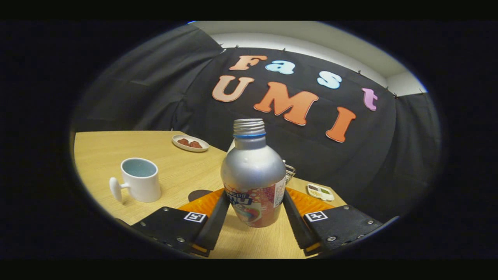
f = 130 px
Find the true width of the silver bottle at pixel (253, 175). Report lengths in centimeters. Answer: Roughly 6.1 cm.
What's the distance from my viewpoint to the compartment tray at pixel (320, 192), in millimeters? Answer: Somewhere near 582 mm.
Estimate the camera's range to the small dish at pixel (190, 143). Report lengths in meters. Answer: Looks like 0.635 m.
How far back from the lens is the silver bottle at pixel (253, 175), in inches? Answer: I'd say 4.0 in.
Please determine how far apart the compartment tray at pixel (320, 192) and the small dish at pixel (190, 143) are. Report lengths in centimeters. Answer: Just about 77.5 cm.
